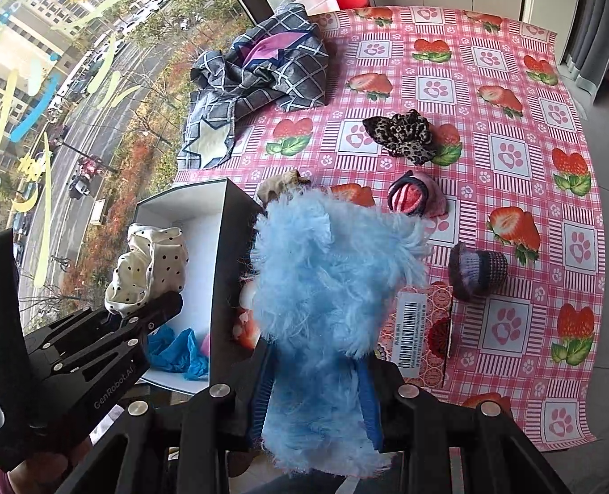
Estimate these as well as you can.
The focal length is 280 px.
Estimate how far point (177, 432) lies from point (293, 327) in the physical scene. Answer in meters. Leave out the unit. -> 0.058
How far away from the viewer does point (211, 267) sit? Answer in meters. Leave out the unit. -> 0.432
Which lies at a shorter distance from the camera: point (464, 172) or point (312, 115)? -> point (464, 172)
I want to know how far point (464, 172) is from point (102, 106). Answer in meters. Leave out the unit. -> 0.889
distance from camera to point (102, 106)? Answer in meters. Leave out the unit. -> 0.554
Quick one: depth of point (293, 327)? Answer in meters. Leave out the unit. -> 0.103
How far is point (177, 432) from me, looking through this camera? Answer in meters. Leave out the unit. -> 0.059
